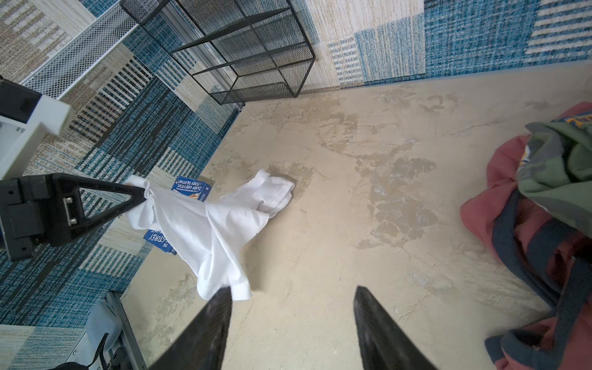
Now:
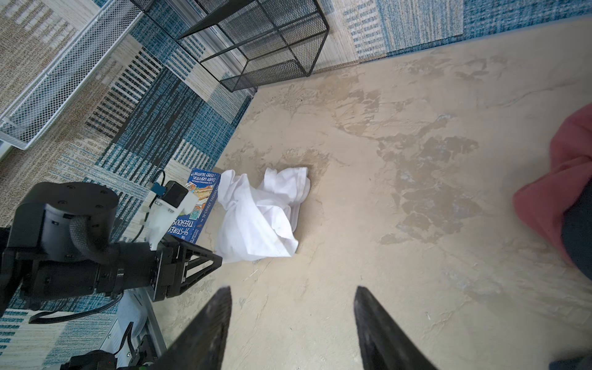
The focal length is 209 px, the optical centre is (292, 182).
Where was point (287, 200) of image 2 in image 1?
[271, 209]
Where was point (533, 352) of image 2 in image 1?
[474, 333]
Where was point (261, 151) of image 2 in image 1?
[247, 162]
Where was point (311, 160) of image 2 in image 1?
[297, 172]
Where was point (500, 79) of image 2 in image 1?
[453, 113]
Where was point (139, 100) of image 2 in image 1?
[126, 106]
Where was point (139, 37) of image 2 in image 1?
[131, 46]
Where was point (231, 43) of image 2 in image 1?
[223, 60]
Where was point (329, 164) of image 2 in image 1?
[313, 177]
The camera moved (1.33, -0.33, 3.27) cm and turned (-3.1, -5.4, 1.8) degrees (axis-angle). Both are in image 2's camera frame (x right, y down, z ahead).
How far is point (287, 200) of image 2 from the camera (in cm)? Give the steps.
Match in image 1: (271, 209)
Lens distortion: small
Without the rotation = (271, 209) rotated by (3.1, 5.4, -1.8) degrees = (292, 198)
Disparity in x = 292 - 287 = 5 px, too small to triangulate
Depth by eye ~ 39.1 cm
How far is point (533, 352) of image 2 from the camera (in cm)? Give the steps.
Match in image 1: (474, 333)
Lens distortion: small, but non-square pixels can throw off triangulation
Depth by eye ~ 17.7 cm
